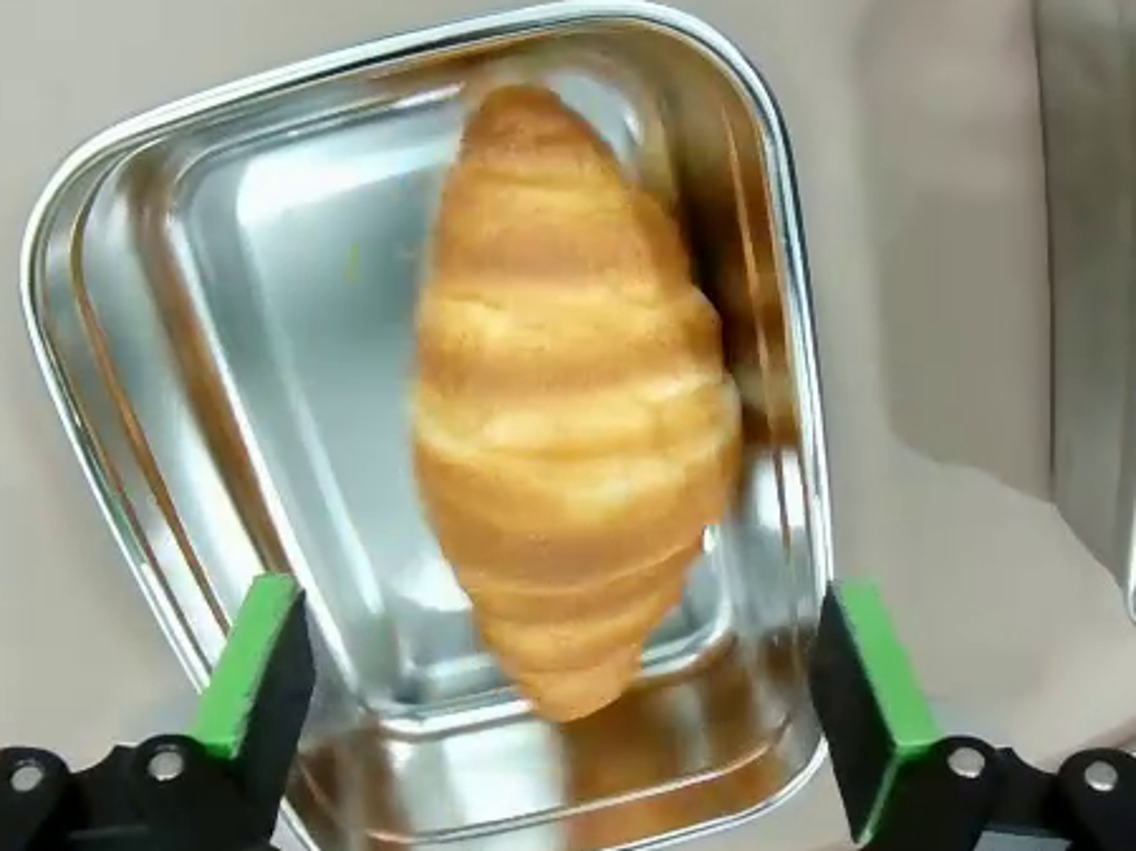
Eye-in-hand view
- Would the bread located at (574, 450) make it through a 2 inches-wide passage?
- nope
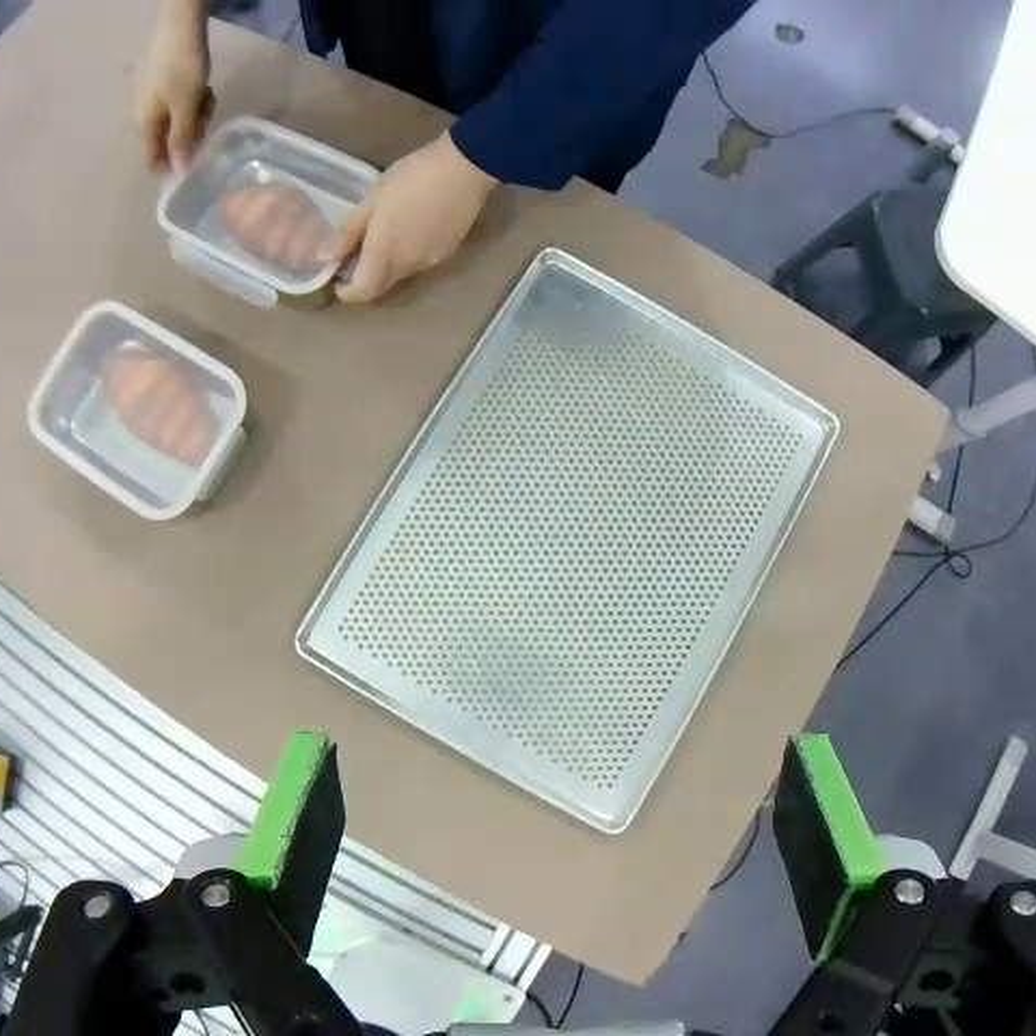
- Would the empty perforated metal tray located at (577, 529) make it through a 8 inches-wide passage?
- nope
